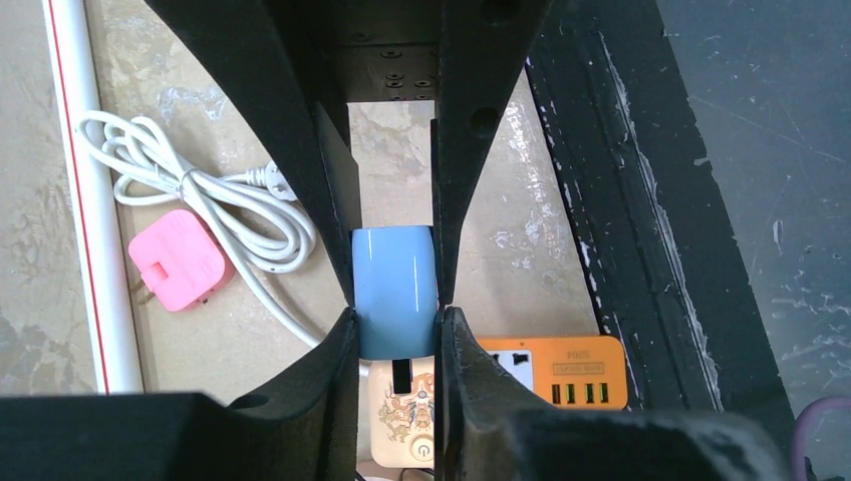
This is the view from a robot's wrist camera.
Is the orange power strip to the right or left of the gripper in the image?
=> right
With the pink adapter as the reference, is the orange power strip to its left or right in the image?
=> right
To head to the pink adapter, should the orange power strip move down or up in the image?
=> up
